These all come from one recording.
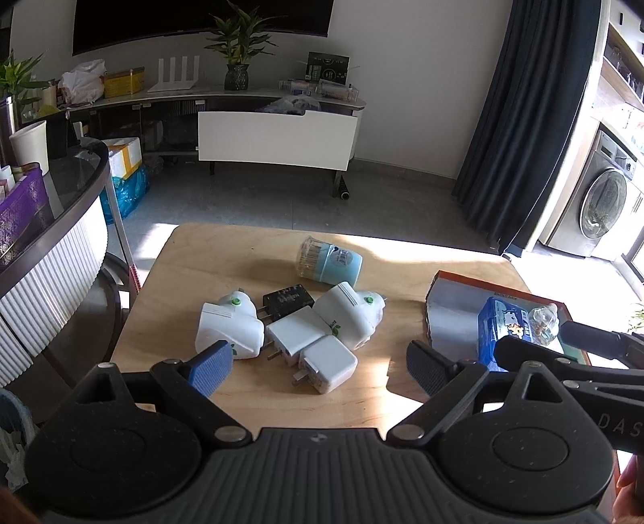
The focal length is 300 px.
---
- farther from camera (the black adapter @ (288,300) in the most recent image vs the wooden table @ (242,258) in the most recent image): the wooden table
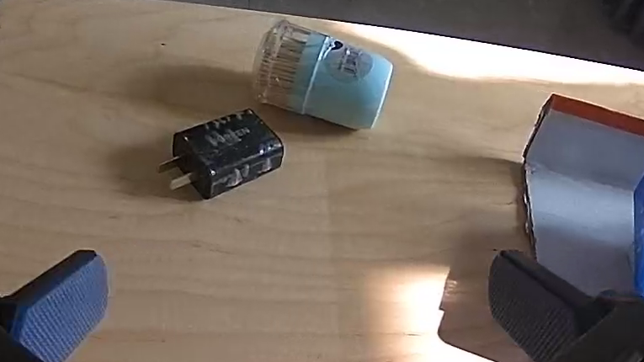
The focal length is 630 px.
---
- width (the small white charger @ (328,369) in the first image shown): 4.3 centimetres
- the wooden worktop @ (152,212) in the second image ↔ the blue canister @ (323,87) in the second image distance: 10.7 centimetres
